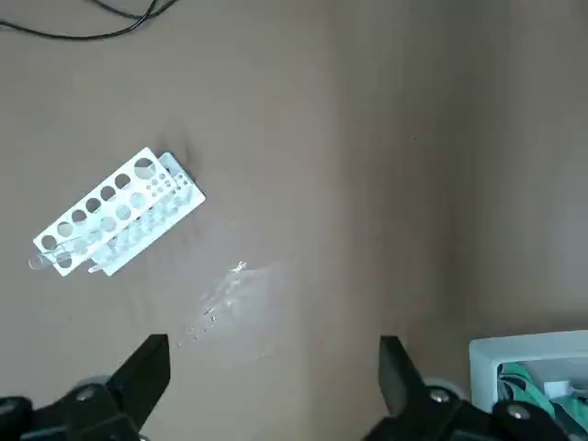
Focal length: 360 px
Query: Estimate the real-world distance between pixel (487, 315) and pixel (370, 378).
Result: 235 mm
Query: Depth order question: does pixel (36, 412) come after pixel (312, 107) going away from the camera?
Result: No
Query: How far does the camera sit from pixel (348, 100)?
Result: 579 mm
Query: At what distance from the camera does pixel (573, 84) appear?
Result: 574 mm
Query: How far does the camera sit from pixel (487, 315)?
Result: 627 mm
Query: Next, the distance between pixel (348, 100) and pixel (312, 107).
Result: 59 mm
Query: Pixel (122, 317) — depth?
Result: 628 mm
